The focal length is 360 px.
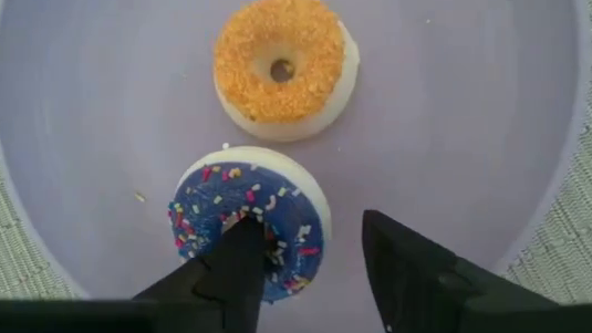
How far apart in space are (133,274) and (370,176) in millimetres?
98

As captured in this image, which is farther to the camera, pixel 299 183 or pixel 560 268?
pixel 560 268

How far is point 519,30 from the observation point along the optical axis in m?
0.119

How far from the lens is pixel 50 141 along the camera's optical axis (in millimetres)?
138

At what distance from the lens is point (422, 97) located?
0.435ft

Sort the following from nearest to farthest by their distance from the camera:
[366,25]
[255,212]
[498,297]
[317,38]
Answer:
[498,297] → [255,212] → [317,38] → [366,25]

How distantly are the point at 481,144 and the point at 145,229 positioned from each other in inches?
5.09

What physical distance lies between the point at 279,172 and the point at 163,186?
0.231 ft

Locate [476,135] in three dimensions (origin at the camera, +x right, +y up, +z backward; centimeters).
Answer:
(6.1, 1.0, -12.6)

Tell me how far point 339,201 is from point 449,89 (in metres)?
0.056

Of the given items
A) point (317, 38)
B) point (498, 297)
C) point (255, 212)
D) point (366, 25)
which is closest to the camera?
point (498, 297)

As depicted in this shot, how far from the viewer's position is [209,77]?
0.141m

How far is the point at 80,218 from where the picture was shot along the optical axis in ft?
0.447

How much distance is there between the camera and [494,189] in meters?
0.119

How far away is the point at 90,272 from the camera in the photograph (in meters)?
0.127

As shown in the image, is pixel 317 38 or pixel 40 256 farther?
pixel 40 256

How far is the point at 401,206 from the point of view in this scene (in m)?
0.132

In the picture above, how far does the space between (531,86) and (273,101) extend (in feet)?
0.266

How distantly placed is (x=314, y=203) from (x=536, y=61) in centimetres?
8.4

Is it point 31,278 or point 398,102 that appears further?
point 31,278

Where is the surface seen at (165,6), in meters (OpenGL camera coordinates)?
(-0.052, 0.064, -0.142)

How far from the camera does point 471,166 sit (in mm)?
125

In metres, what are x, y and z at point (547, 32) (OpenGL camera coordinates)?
(0.076, 0.041, -0.114)
